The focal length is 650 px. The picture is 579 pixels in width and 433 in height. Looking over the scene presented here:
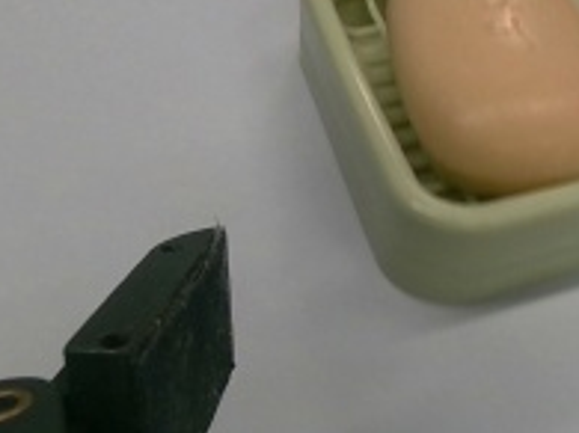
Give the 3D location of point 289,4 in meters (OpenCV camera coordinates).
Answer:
(0.001, -0.080, 0.248)

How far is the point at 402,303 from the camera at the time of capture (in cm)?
16.8

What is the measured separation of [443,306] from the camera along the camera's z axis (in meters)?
0.166

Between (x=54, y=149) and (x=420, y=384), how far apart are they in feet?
0.440

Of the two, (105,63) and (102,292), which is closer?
(102,292)

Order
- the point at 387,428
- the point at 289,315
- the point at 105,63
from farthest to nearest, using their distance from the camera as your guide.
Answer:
the point at 105,63 > the point at 289,315 > the point at 387,428

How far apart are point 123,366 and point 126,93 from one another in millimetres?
171

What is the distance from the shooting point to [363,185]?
0.174 m

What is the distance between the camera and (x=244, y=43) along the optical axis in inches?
9.30

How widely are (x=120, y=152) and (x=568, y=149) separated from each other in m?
0.133

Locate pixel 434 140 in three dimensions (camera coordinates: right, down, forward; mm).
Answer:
(36, -19, 157)

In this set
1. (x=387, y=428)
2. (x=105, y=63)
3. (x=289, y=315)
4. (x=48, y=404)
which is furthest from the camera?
(x=105, y=63)

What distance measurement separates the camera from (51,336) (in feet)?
0.561

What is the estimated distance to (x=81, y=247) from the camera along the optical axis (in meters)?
0.187

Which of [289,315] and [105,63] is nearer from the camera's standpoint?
[289,315]

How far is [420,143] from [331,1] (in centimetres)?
7.0

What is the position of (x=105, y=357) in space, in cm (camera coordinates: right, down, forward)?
(-1.9, 1.4, 6.8)

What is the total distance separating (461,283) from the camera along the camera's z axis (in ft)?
0.521

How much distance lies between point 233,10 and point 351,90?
0.095 meters

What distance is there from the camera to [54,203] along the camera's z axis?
19.8 centimetres

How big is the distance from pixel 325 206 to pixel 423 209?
4.6cm

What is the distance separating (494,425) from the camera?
146 millimetres
